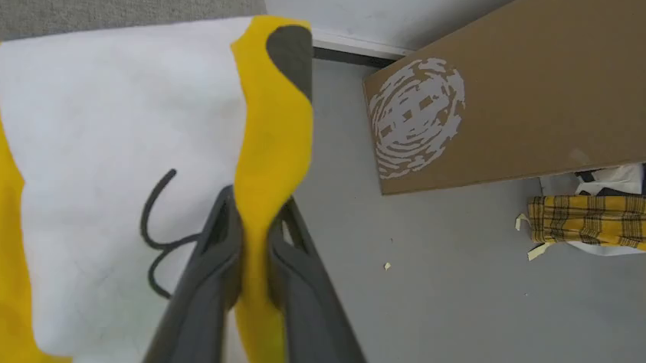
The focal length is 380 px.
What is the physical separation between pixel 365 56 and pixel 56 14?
61.3 cm

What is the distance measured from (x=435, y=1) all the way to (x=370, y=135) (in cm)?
24.4

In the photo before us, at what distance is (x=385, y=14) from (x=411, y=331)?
0.504 metres

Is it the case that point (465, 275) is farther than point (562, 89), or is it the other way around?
point (465, 275)

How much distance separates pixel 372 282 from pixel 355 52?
39.9 centimetres

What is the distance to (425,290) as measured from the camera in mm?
644

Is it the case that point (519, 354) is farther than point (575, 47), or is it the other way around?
point (519, 354)

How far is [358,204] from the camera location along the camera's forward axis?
604mm

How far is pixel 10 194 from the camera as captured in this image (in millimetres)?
135

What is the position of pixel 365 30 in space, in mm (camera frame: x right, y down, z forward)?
(76, -270, 677)

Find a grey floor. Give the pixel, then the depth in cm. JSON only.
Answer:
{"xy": [455, 317], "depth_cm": 66.9}

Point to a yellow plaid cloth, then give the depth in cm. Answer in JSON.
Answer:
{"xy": [609, 219], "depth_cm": 73.7}

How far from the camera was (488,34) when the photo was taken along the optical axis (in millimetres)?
499

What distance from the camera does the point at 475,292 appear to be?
2.318 feet

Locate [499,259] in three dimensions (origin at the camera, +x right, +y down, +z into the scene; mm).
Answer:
(312, 139, 756)

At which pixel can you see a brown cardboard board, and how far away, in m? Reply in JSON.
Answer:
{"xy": [570, 87], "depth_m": 0.446}

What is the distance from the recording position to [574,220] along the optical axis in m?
0.781

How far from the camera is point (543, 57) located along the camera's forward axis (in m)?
0.456

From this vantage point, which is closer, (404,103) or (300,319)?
(300,319)

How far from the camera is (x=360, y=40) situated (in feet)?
2.343
